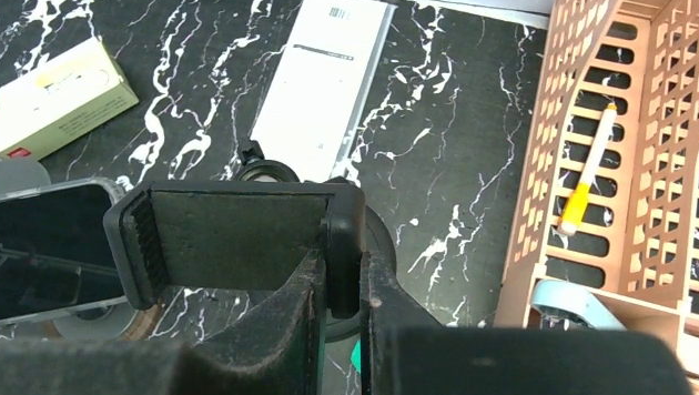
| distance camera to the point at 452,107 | 0.395 m |
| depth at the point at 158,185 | 0.150 m |
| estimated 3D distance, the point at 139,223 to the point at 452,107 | 0.302 m |
